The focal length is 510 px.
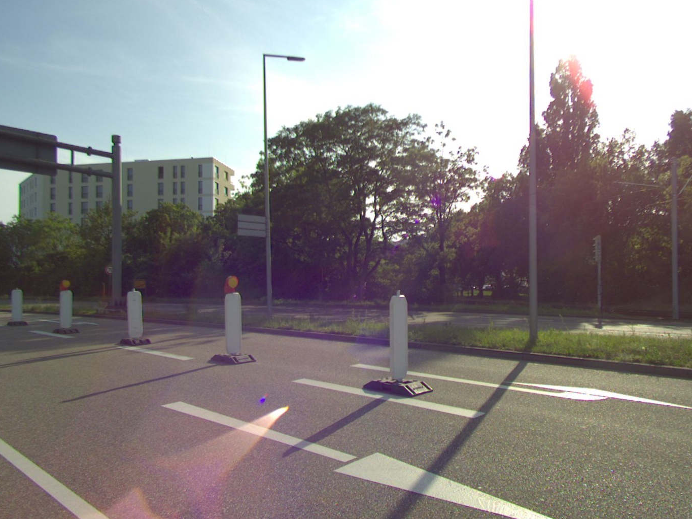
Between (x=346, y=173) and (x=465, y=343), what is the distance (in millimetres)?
23002

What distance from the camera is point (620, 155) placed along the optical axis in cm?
4088

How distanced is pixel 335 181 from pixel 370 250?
5.19 meters

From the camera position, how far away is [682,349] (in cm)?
778

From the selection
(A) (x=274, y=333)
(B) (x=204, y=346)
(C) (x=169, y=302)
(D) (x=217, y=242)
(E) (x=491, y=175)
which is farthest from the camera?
(D) (x=217, y=242)

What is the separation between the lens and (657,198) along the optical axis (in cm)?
3190

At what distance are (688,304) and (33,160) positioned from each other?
32.4 m

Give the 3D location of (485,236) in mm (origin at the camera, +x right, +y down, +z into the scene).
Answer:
(13386, -2129, 48023)

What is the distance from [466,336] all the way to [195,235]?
137ft

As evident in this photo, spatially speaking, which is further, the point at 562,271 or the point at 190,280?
the point at 190,280

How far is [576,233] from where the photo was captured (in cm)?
3475

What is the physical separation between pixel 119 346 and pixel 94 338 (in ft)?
7.99

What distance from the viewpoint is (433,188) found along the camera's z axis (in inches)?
1127

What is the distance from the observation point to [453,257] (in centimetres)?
2916

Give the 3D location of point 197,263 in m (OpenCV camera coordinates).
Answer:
(-12.28, 0.30, 42.67)

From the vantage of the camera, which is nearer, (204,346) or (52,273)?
(204,346)

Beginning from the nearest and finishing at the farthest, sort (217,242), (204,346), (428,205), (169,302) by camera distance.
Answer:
1. (204,346)
2. (428,205)
3. (169,302)
4. (217,242)

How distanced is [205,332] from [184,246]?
98.8 feet

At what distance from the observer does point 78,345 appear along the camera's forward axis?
12132 mm

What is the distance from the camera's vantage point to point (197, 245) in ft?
138

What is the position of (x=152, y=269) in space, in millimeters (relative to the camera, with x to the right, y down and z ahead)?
(-17678, 892, 47140)

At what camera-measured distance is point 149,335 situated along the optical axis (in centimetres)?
1391
